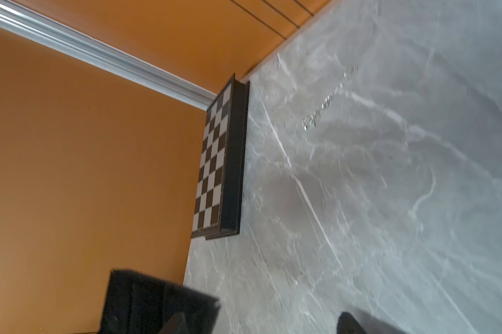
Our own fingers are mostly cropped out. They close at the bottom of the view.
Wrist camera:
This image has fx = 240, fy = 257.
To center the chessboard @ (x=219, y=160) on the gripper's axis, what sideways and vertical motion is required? It's 8.8 cm left and 8.1 cm down.
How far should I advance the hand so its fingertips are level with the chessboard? Around 39.3 cm to go.
